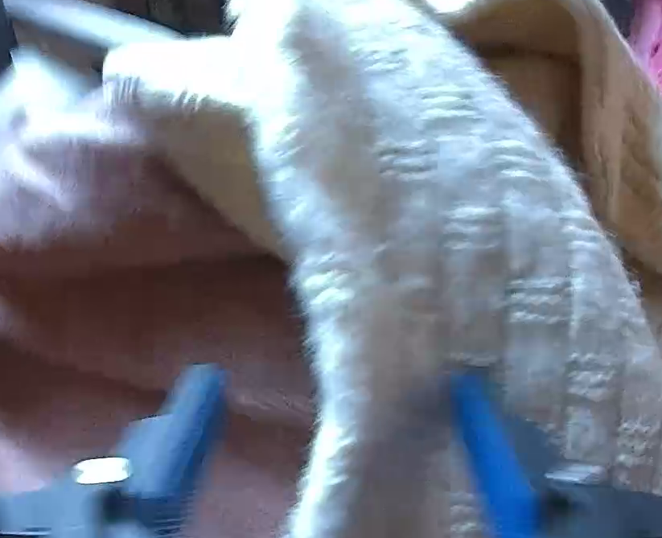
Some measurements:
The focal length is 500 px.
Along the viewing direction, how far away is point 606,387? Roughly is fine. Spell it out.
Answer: Twelve centimetres.
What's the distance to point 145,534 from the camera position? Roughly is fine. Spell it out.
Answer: Six centimetres.
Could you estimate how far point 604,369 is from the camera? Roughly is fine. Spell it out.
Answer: Twelve centimetres.
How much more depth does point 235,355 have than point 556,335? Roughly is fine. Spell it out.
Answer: Ten centimetres.
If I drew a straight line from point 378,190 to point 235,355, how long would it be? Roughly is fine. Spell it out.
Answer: Thirteen centimetres.
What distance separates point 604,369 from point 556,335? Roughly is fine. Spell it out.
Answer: Two centimetres.
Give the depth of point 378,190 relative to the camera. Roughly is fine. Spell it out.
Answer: Thirteen centimetres.
